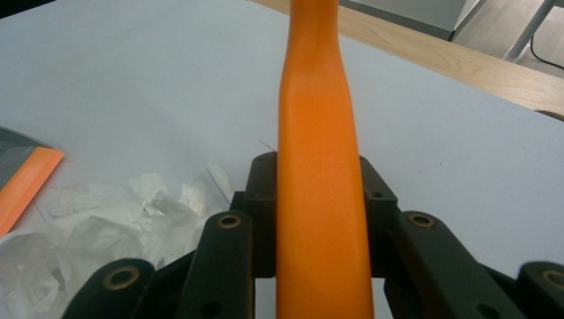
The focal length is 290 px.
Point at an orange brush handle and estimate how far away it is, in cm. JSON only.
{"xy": [323, 289], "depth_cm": 6.5}
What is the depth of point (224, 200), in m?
0.19
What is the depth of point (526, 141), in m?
0.21
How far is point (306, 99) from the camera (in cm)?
9.1
